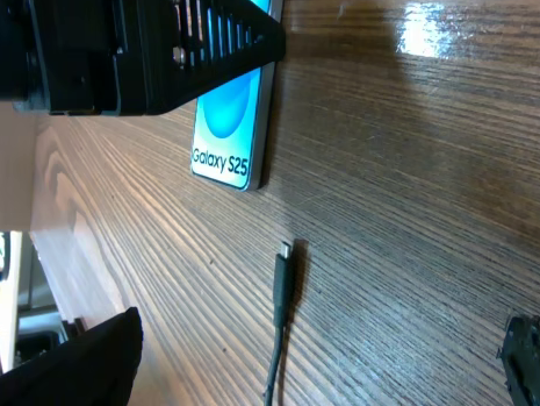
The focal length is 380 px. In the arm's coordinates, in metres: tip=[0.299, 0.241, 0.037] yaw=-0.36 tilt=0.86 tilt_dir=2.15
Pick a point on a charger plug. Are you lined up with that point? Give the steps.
Charger plug: at (285, 277)
Spot straight below the gripper: (420, 300)
Error right in the picture ≈ -0.066 m
Error up in the picture ≈ 0.000 m
Picture right, in the arm's axes = (cos(yaw), sin(yaw)) = (cos(-0.36), sin(-0.36)) = (0.936, -0.352)
Picture up, in the arm's axes = (-sin(yaw), cos(yaw)) = (0.352, 0.936)
Move = error right × picture right + error up × picture up = -0.066 × (0.936, -0.352) + 0.000 × (0.352, 0.936) = (-0.062, 0.023) m
New position = tip + move = (0.299, 0.241) + (-0.062, 0.023) = (0.237, 0.264) m
Distance to move = √((-0.062)² + 0.023²) = 0.066 m
Lined up (within 0.02 m)? 0.066 ≥ 0.02, so no
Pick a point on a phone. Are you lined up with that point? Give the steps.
Phone: at (229, 115)
Spot straight below the gripper: (420, 300)
Error right in the picture ≈ -0.108 m
Error up in the picture ≈ 0.080 m
Picture right, in the arm's axes = (cos(yaw), sin(yaw)) = (cos(-0.36), sin(-0.36)) = (0.936, -0.352)
Picture up, in the arm's axes = (-sin(yaw), cos(yaw)) = (0.352, 0.936)
Move = error right × picture right + error up × picture up = -0.108 × (0.936, -0.352) + 0.080 × (0.352, 0.936) = (-0.073, 0.113) m
New position = tip + move = (0.299, 0.241) + (-0.073, 0.113) = (0.226, 0.354) m
Distance to move = √((-0.073)² + 0.113²) = 0.135 m
Lined up (within 0.02 m)? 0.135 ≥ 0.02, so no
